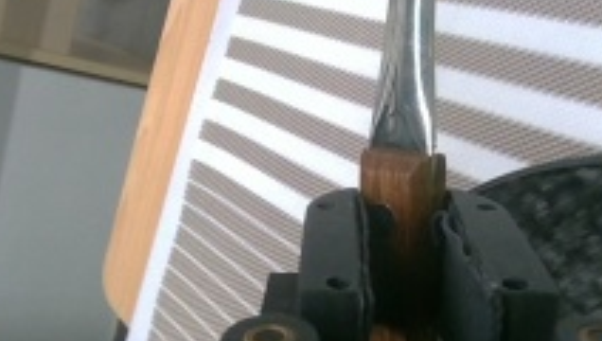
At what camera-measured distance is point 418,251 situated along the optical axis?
0.308 ft

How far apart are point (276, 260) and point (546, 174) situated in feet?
0.476

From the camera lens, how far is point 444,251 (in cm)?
9.2

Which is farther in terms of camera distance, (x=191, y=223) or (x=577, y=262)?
(x=191, y=223)

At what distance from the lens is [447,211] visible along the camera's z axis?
0.318ft

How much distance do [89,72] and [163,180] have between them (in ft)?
3.395

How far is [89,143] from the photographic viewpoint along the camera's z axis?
53.76 inches

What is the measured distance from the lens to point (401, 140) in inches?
3.80

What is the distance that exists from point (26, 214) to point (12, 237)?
0.054m

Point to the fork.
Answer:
(404, 52)

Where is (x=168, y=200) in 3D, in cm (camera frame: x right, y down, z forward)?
(-7.4, 1.7, 35.5)

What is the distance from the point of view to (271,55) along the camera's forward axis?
300 mm

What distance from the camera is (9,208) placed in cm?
129.4

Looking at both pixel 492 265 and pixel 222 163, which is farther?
pixel 222 163

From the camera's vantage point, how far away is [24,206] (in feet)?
4.295

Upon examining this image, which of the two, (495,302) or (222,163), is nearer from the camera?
(495,302)

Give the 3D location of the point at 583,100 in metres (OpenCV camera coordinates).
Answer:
(0.085, -0.021, 0.181)

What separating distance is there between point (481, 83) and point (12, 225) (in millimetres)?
1285
